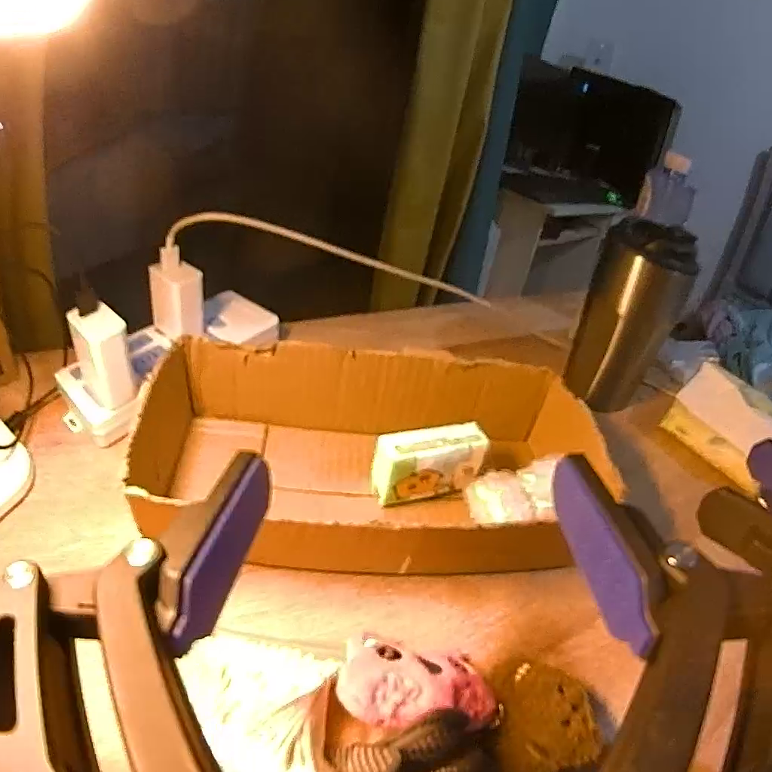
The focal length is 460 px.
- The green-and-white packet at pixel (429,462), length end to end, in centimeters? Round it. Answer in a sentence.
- Physically, the green-and-white packet at pixel (429,462) is about 7 centimeters in length.
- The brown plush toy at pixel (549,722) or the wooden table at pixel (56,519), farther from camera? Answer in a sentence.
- Of the brown plush toy at pixel (549,722) and the wooden table at pixel (56,519), the one farther from the camera is the wooden table.
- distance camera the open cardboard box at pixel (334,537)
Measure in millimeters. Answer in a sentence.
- From the viewpoint of this photo, the open cardboard box at pixel (334,537) is 195 millimeters away.
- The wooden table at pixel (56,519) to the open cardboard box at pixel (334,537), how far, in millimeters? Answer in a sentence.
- The straight-line distance between the wooden table at pixel (56,519) and the open cardboard box at pixel (334,537) is 180 millimeters.
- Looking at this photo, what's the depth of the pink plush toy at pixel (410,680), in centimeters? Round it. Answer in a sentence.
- The distance between the lens and the pink plush toy at pixel (410,680) is 16 centimeters.
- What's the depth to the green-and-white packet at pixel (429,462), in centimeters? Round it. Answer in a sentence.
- The distance between the lens and the green-and-white packet at pixel (429,462) is 26 centimeters.
